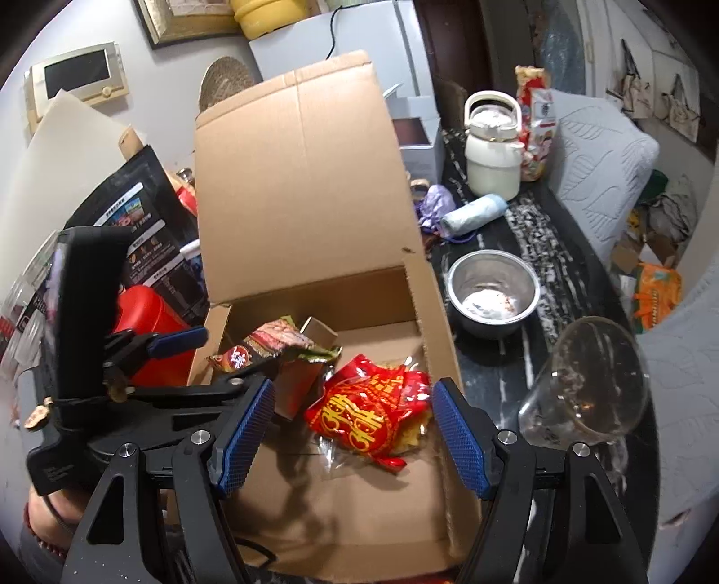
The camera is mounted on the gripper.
Is it the case that the red packet located at (372,413) is closer to the camera than the spot at pixel (455,113)? Answer yes or no. yes
Tell me the distance between the camera and the open cardboard box located at (315,494). (Unit: cm) Leave out the unit. 21.5
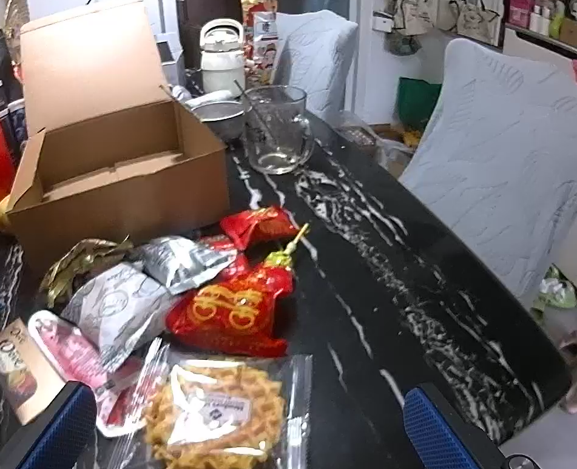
Is it the case that the spot at pixel (258,233) is closer to the camera than the spot at pixel (497,419)? Answer yes or no. no
Tell me the distance between the camera and the spot at pixel (372,140). (Unit: cm) Leave out the unit. 200.1
